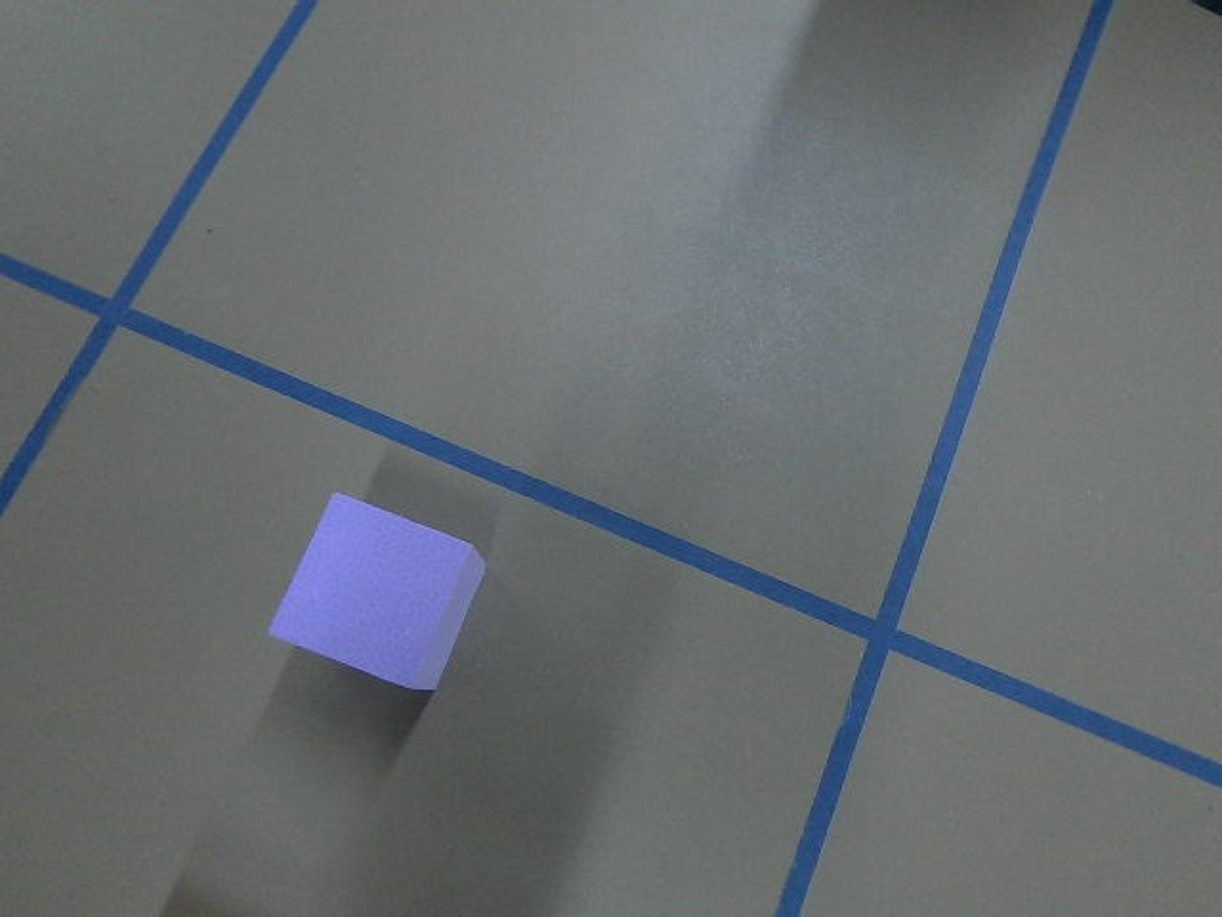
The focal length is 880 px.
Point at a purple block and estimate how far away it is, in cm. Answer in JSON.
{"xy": [379, 593], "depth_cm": 34.6}
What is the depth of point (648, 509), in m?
0.419
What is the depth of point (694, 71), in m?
0.479
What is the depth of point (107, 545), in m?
0.405
